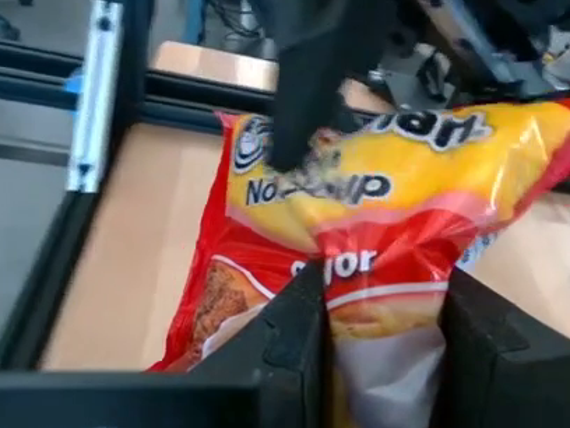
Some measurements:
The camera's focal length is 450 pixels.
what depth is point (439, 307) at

8.1 centimetres

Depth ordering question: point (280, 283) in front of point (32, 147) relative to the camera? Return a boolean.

true

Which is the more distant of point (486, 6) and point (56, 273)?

point (56, 273)

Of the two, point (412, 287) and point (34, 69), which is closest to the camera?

point (412, 287)

